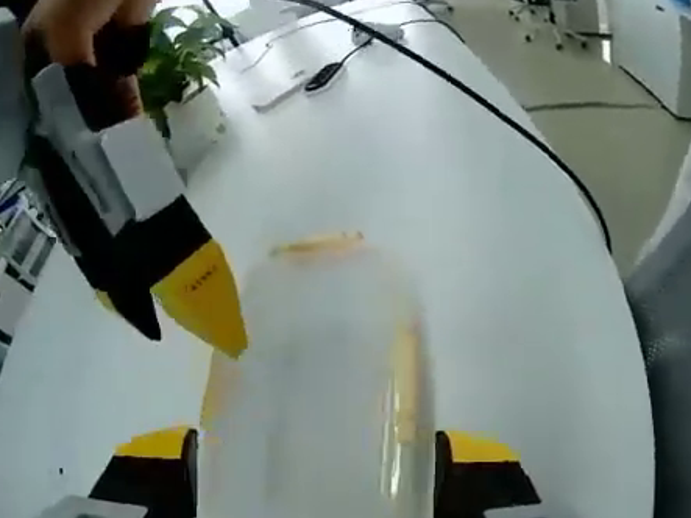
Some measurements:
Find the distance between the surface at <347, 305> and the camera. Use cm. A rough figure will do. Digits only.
26
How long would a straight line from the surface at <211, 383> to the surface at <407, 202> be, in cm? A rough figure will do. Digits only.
25
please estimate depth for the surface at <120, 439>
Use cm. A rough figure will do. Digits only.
25
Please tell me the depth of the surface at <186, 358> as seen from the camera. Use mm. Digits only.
287
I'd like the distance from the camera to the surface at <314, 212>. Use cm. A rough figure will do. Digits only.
35
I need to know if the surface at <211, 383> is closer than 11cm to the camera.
No.
